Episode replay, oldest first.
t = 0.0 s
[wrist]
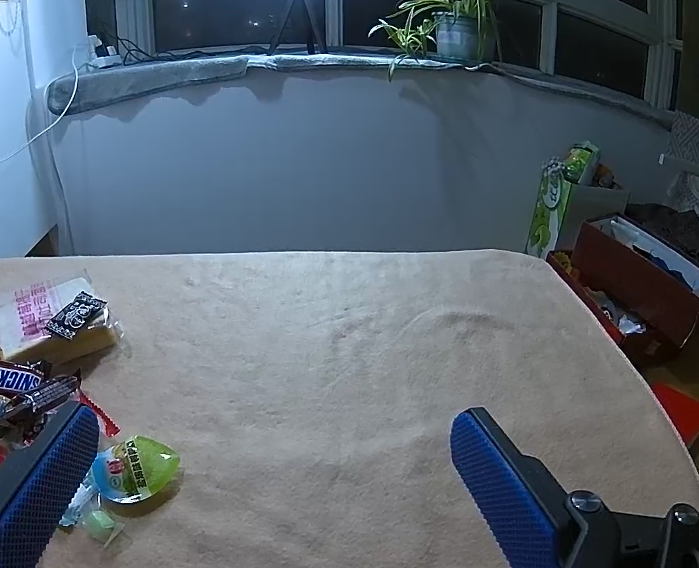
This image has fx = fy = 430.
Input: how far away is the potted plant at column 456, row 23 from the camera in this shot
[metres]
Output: The camera's distance to the potted plant at column 456, row 23 comes out to 0.706 m.
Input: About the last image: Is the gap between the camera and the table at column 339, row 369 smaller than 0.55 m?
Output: Yes.
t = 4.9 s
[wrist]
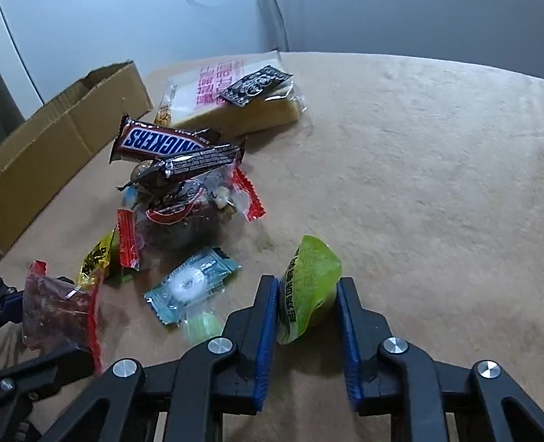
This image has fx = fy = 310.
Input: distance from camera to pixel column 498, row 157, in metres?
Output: Measured from the camera, pixel column 498, row 157 is 0.155 m away.
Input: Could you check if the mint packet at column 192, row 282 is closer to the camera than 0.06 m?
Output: No.
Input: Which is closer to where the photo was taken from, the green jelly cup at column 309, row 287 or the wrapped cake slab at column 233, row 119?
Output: Comparing how far the green jelly cup at column 309, row 287 and the wrapped cake slab at column 233, row 119 are from the camera, the nearer is the green jelly cup.
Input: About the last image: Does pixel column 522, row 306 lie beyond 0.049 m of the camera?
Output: Yes.
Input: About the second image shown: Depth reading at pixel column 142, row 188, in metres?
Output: Pixel column 142, row 188 sits 0.176 m from the camera.
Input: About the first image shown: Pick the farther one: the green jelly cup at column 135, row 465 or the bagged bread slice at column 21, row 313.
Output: Of the green jelly cup at column 135, row 465 and the bagged bread slice at column 21, row 313, the more distant from the viewpoint is the bagged bread slice.
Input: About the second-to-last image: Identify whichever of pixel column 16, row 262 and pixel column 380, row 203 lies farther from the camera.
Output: Of the two, pixel column 16, row 262 and pixel column 380, row 203, the farther is pixel column 380, row 203.
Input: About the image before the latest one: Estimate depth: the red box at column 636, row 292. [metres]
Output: The range from the camera to the red box at column 636, row 292 is 0.674 m.
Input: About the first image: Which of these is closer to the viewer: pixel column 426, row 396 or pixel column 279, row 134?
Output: Weighing pixel column 426, row 396 against pixel column 279, row 134 for camera distance, the nearer is pixel column 426, row 396.
